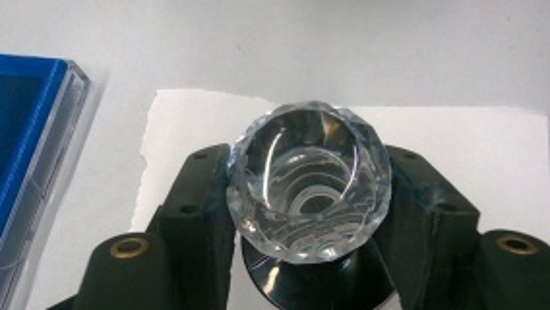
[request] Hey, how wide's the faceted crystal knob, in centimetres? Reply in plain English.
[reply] The faceted crystal knob is approximately 3.7 cm in width.
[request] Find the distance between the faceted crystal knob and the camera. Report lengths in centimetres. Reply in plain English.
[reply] Relative to the camera, the faceted crystal knob sits at a depth of 9.8 cm.
